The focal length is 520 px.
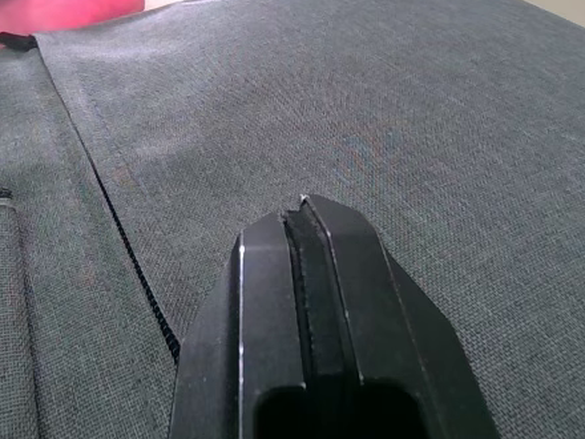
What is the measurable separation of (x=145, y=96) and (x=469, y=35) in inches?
4.33

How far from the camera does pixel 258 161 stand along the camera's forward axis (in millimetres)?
130

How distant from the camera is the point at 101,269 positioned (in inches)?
4.27

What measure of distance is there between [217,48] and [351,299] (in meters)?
0.135

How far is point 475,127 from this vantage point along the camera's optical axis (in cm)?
13.9

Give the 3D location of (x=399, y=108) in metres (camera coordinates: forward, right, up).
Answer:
(0.145, 0.030, 0.031)

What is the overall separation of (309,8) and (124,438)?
16.6cm

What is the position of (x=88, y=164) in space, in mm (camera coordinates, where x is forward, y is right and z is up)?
(136, -56, 15)

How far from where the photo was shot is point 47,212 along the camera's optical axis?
0.123 metres

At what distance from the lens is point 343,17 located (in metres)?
0.189

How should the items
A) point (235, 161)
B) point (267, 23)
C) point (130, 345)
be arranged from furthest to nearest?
point (267, 23)
point (235, 161)
point (130, 345)

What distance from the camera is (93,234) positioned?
0.116 m

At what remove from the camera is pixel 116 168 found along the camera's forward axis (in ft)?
0.427

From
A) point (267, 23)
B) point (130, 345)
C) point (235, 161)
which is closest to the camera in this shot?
point (130, 345)

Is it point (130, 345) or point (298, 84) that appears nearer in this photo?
point (130, 345)

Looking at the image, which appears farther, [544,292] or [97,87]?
[97,87]

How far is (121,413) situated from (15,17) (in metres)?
0.225

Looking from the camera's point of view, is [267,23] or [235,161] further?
[267,23]

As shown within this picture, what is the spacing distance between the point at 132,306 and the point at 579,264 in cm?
8.8

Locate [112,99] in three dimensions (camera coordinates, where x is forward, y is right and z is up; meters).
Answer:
(0.157, -0.057, 0.038)

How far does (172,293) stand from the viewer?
10.1cm

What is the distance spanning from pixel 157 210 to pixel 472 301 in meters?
0.068

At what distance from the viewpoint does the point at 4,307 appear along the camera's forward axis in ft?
0.313
